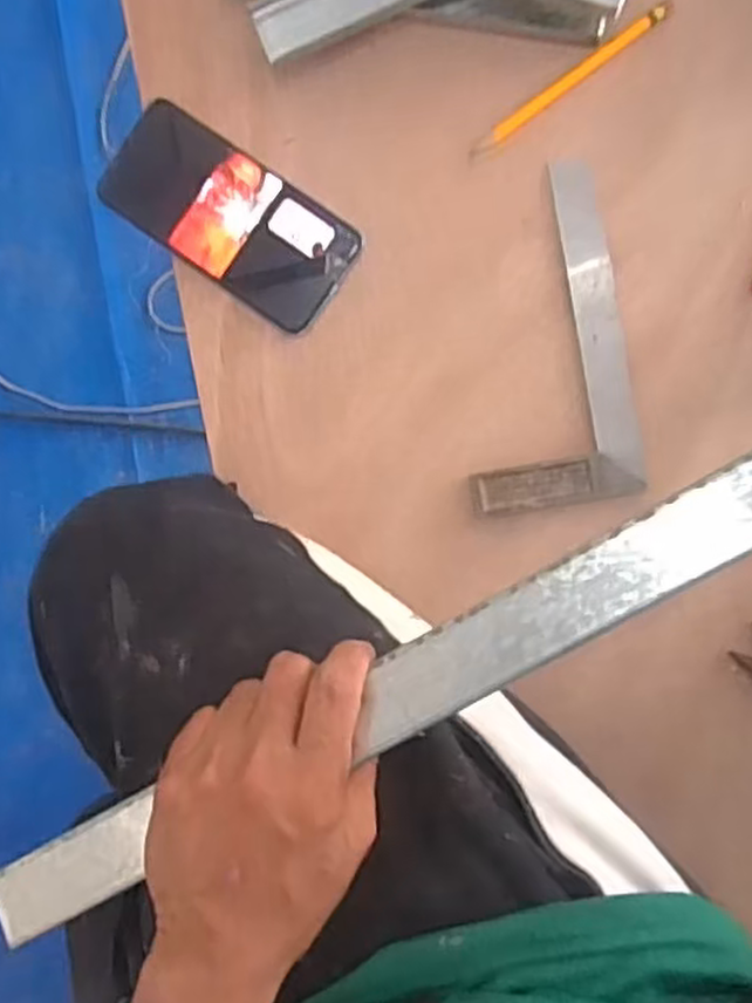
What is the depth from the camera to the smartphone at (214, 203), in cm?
53.0
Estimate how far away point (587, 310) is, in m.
0.514
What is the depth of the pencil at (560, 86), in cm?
50.8
